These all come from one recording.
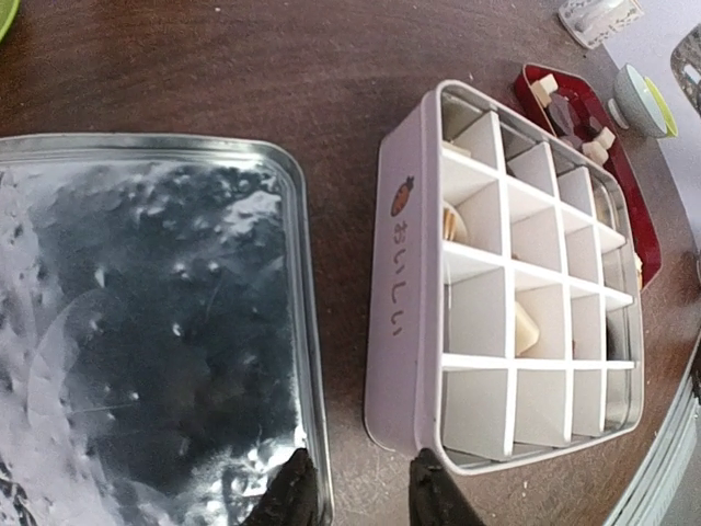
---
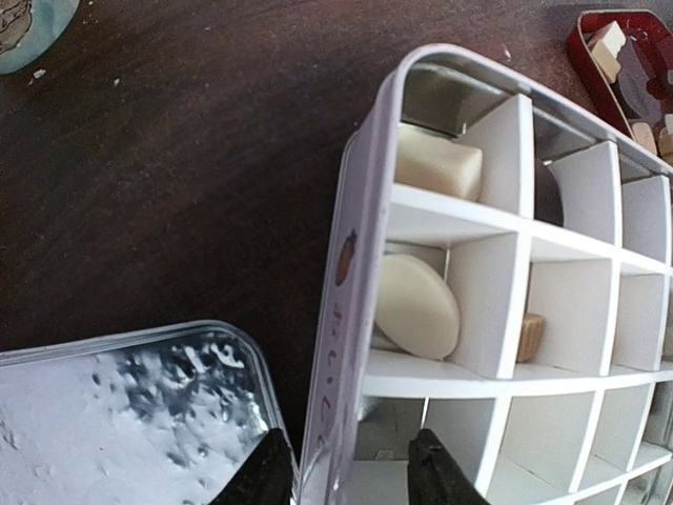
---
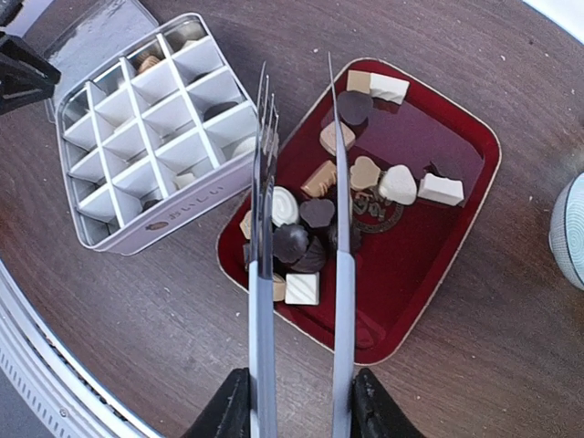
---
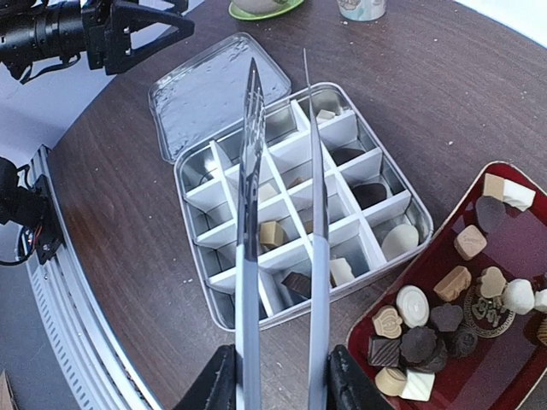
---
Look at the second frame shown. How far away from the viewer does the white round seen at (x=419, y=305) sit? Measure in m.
0.110 m.
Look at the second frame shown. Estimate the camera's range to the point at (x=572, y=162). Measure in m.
0.125 m.
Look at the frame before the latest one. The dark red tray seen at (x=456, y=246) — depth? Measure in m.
0.226 m.
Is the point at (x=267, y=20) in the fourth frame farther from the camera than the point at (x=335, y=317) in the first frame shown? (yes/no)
Yes.
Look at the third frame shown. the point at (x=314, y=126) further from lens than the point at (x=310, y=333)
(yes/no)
Yes.
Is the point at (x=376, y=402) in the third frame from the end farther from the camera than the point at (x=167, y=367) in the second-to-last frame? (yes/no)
No.
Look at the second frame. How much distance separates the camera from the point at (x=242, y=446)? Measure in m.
0.128 m.
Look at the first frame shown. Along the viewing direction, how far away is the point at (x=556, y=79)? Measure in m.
0.319 m.
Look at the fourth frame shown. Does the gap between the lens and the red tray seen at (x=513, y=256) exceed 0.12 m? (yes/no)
Yes.
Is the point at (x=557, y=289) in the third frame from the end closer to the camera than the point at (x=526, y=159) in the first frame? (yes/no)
Yes.
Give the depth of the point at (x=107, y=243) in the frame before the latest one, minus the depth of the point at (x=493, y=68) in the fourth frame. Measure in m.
-0.069 m.
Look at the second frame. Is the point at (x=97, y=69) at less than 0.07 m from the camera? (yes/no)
No.
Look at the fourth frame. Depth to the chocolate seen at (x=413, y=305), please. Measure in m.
0.206 m.
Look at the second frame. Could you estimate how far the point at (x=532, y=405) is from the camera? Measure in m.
0.124 m.
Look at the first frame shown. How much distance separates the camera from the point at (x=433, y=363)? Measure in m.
0.127 m.
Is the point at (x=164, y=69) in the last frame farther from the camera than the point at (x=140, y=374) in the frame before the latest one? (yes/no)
Yes.
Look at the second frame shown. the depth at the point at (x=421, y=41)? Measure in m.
0.150 m.
